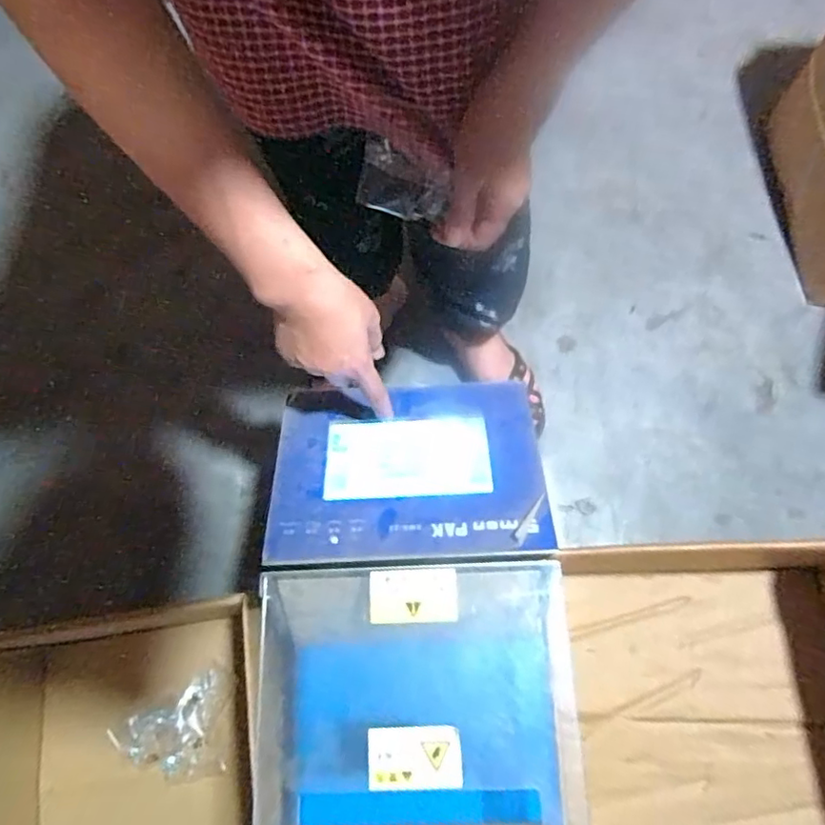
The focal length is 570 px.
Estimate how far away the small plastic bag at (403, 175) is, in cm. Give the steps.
Edges: (361, 168), (448, 198)
Physical size ~ 7.7 cm
Size in pixels = sqrt((448 - 361)**2 + (198 - 168)**2) = 92 px
Distance from the camera = focal length * physical size / size in pixels = 570 * 7.7 / 92 = 47.7 cm
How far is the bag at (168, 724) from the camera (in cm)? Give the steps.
Edges: (107, 729), (219, 729)
Physical size ~ 15.2 cm
Size in pixels = 219 - 107 = 112 px
Distance from the camera = focal length * physical size / size in pixels = 570 * 15.2 / 112 = 77.4 cm
